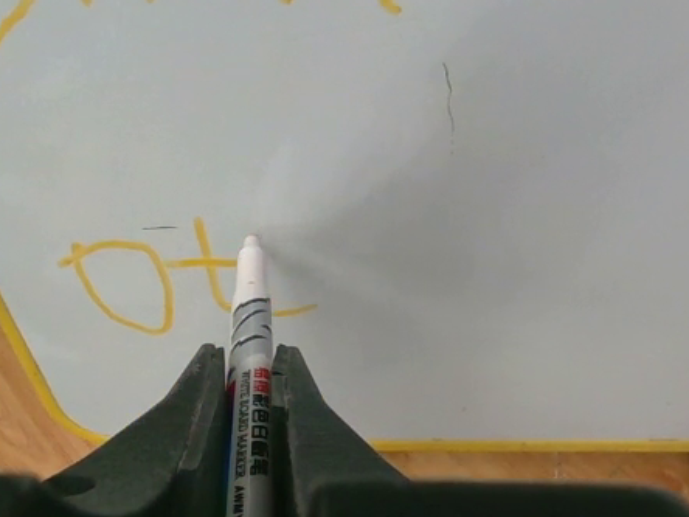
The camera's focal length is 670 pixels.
Please identify which of the point at (x=649, y=238) and the point at (x=183, y=500) is nearest the camera.
=> The point at (x=183, y=500).
Please identify which of the point at (x=39, y=323) and the point at (x=174, y=435) is nearest the camera.
=> The point at (x=174, y=435).
Please identify which of the point at (x=441, y=322) and the point at (x=165, y=430) is nearest the camera.
=> The point at (x=165, y=430).
The point at (x=672, y=401) is how far from the camera?
=> 0.236 m.
Estimate, in the real 3D scene, the distance from the point at (x=183, y=500) to the point at (x=441, y=322).
=> 0.155 m.
Distance from the point at (x=649, y=238) to the point at (x=672, y=401)?
=> 0.071 m.
Now find how far the point at (x=174, y=435) is from the point at (x=39, y=323).
=> 0.157 m.
